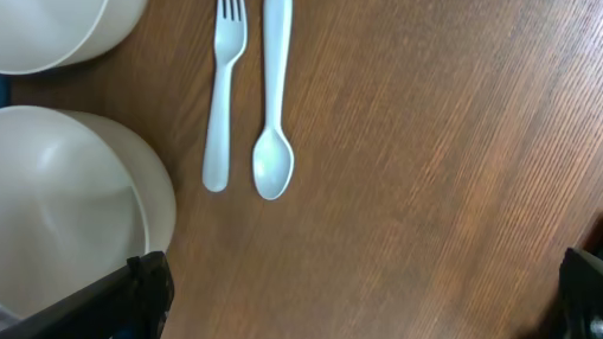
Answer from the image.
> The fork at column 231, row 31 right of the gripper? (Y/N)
N
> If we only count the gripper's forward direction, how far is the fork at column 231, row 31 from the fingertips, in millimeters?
Approximately 227 mm
